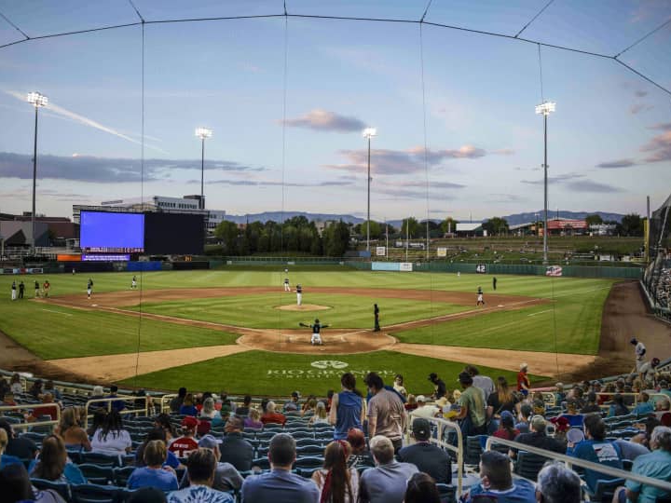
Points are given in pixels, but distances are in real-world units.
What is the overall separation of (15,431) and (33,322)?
22997 millimetres

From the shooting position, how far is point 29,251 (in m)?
61.8

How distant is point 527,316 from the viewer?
30.1 metres

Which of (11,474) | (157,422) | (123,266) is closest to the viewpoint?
(11,474)

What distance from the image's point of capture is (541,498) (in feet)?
11.4

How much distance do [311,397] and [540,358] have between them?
12792mm

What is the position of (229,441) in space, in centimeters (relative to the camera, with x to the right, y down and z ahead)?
(-124, 223, 568)

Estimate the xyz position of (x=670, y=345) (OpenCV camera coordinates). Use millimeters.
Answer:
(13373, 3747, 20177)

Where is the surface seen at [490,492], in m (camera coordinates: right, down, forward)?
(1.20, 1.87, 3.86)

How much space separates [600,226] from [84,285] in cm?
4662

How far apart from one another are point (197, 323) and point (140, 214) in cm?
1859

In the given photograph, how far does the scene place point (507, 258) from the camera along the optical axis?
55261mm

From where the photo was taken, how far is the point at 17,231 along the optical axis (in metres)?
62.8

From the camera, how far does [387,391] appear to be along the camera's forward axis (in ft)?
21.4

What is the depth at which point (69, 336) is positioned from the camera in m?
23.3

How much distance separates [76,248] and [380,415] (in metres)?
65.5

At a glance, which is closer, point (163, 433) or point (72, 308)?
point (163, 433)

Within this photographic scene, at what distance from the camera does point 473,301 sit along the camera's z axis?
36.9 metres

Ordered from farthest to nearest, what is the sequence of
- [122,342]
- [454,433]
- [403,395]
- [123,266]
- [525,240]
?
[123,266], [525,240], [122,342], [403,395], [454,433]

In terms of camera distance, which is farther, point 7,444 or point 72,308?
point 72,308

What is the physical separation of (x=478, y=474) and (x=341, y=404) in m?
2.15

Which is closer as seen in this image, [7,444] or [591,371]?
[7,444]

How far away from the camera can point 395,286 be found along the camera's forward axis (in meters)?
49.0
